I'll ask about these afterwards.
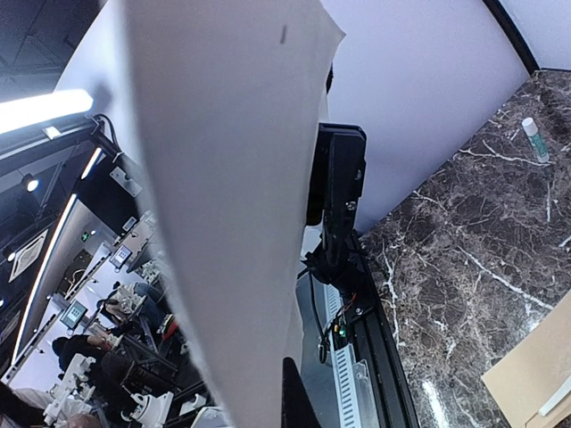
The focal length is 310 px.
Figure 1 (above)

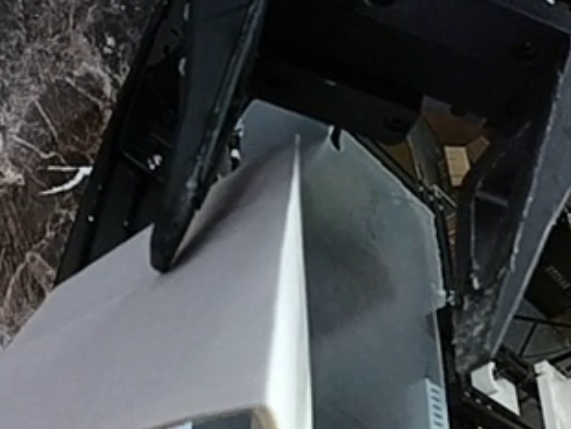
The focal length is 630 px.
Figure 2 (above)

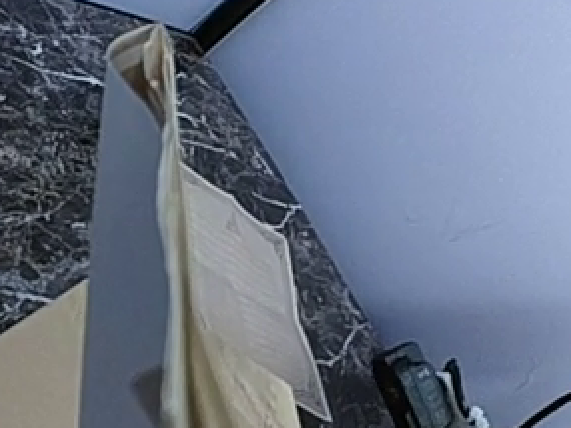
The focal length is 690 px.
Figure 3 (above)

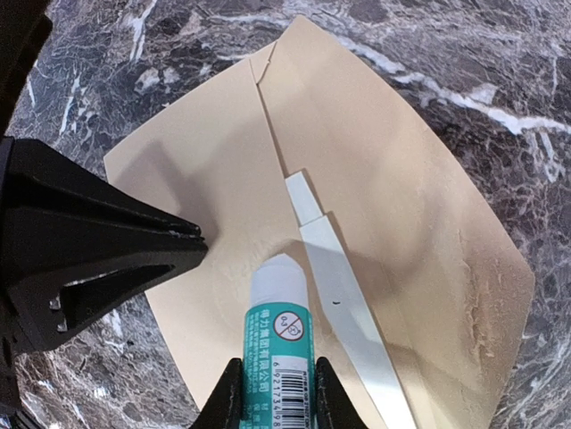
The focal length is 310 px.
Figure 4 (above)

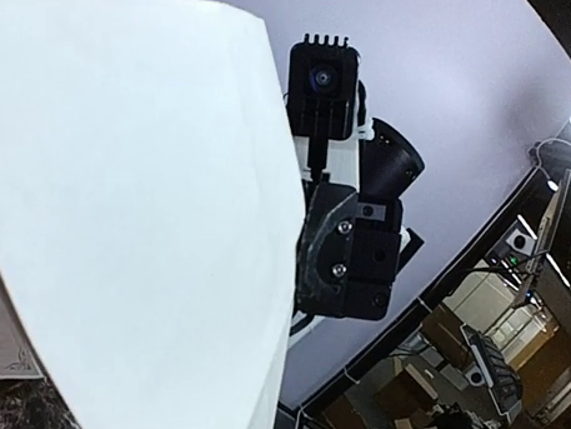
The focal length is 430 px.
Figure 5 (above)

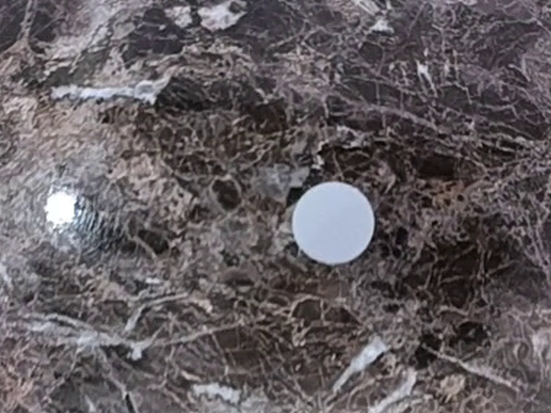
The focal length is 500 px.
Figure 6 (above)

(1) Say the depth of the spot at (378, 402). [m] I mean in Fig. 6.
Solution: 0.16 m
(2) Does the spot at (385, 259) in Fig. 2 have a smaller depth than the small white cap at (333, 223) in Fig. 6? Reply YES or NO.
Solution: NO
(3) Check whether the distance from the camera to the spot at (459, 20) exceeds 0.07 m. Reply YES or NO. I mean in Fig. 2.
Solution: YES
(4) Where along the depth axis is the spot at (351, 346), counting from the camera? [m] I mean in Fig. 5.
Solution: 0.81 m
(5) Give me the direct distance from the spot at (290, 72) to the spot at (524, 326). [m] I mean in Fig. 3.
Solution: 0.48 m
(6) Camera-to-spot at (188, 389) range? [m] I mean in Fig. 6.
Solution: 0.16 m
